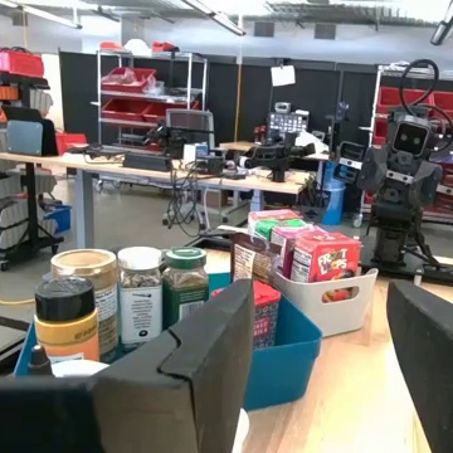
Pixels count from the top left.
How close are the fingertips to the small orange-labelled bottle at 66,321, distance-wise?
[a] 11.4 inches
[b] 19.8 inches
a

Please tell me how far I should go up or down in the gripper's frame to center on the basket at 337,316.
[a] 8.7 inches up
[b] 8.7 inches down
b

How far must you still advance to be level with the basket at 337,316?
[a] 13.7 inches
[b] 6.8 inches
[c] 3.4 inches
a

